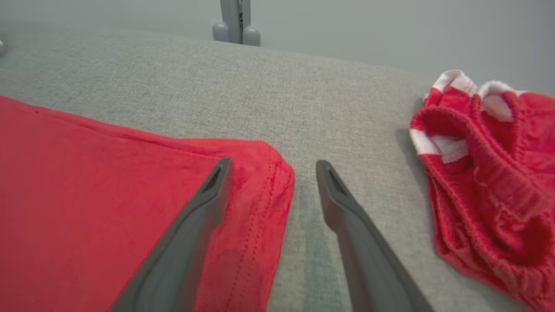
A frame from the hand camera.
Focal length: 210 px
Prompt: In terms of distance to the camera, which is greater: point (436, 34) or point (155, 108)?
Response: point (436, 34)

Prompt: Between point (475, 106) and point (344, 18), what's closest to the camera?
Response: point (475, 106)

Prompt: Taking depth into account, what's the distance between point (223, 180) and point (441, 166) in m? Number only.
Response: 0.130

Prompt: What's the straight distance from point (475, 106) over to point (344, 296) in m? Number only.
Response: 0.133

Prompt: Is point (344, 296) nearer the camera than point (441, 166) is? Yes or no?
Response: Yes.

